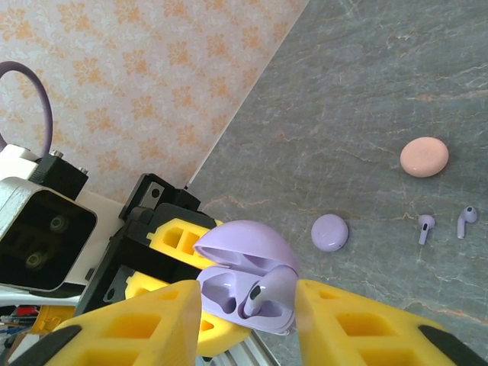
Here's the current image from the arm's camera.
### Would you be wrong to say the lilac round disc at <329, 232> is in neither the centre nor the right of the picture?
Yes

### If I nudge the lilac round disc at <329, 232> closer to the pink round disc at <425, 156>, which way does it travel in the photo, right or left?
Right

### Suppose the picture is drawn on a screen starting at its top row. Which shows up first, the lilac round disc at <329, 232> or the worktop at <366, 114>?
The worktop

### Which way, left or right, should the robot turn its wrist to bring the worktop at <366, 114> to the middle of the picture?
Right

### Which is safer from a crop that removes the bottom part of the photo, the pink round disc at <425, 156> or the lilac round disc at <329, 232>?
The pink round disc

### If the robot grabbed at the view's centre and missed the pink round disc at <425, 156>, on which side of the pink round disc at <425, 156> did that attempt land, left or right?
Left

